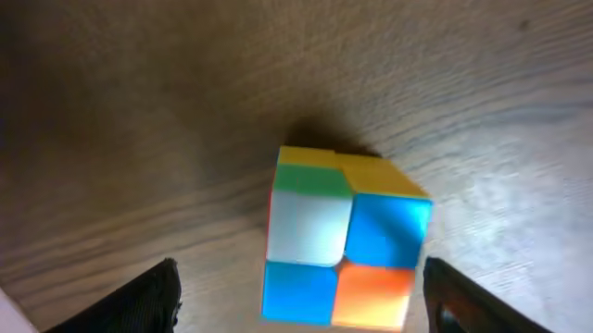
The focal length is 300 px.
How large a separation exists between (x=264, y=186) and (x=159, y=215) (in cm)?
5.5

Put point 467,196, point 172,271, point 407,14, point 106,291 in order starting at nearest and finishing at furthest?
point 172,271 < point 407,14 < point 467,196 < point 106,291

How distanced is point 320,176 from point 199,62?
7.3 cm

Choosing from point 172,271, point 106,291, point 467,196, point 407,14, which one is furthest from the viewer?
point 106,291

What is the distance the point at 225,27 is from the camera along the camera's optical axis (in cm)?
12.4

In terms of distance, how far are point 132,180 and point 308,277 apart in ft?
0.33

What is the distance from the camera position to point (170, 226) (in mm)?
152

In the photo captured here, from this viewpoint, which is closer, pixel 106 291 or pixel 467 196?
pixel 467 196

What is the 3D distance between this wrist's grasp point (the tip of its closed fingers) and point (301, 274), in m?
0.004

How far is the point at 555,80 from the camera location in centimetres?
12.7

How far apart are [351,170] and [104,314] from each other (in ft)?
0.28

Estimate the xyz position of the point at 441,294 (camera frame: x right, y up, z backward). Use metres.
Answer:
(0.041, -0.036, -0.082)

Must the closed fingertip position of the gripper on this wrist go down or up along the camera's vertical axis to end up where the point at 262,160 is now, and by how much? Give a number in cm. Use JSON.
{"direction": "up", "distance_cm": 3.7}

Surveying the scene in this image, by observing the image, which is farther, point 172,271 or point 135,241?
point 135,241

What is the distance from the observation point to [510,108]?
0.429ft

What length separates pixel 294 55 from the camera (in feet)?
0.41

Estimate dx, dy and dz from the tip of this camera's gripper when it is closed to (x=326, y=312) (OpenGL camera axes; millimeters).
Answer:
(11, -15, -7)

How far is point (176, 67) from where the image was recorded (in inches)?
5.08

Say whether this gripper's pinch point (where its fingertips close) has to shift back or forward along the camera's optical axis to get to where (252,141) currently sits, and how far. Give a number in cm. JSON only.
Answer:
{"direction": "forward", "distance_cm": 4.3}

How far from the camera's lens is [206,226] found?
151 millimetres

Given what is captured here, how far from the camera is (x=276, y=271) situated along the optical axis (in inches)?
3.86

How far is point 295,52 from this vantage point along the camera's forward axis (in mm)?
126

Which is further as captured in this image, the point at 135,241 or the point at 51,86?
the point at 135,241

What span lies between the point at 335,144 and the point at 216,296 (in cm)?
10.5

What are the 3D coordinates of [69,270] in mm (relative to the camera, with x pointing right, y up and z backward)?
(-122, -57, -161)

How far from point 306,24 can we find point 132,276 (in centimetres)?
15.4

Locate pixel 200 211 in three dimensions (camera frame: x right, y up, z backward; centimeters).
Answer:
(-4.6, -2.3, -14.9)
